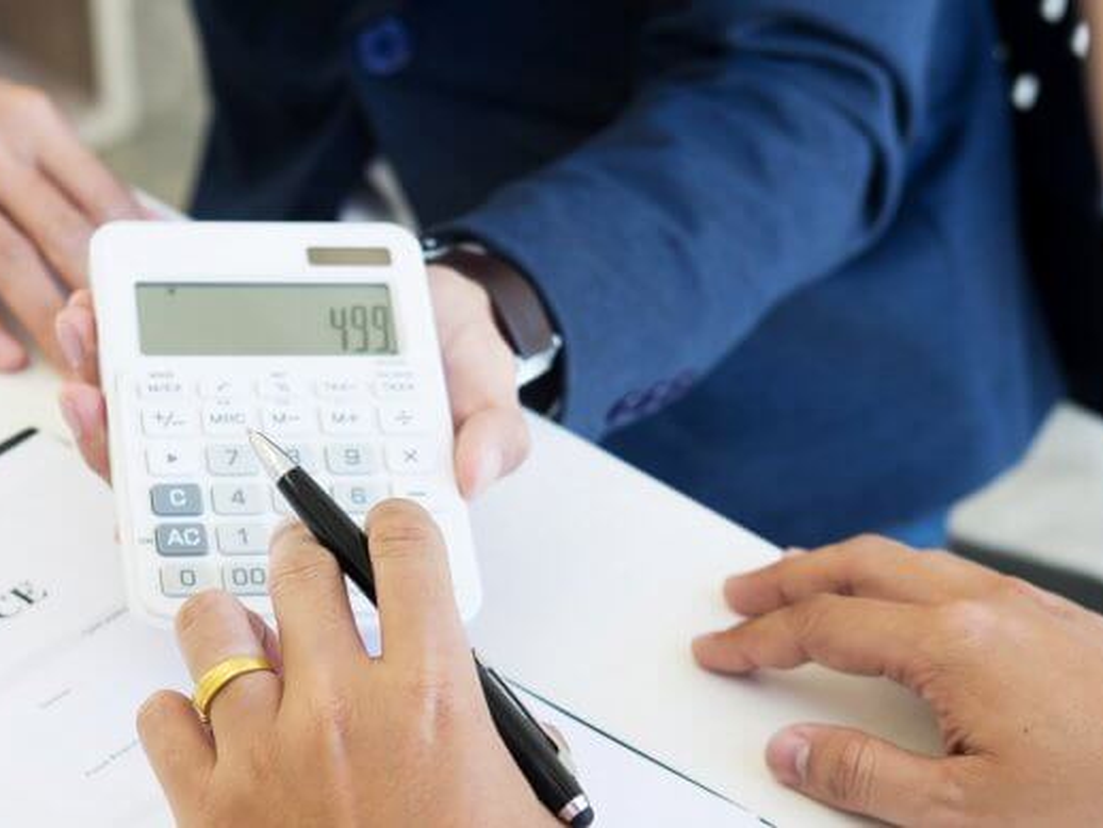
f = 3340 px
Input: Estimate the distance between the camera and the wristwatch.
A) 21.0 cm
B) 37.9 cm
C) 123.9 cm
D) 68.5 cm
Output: C
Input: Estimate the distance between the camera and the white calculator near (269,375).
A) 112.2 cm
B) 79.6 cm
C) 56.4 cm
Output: A
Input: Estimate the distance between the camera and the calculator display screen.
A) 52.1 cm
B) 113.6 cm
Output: B
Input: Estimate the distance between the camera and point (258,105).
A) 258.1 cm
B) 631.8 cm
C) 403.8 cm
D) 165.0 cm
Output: D
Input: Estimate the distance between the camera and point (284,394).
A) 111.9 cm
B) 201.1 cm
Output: A
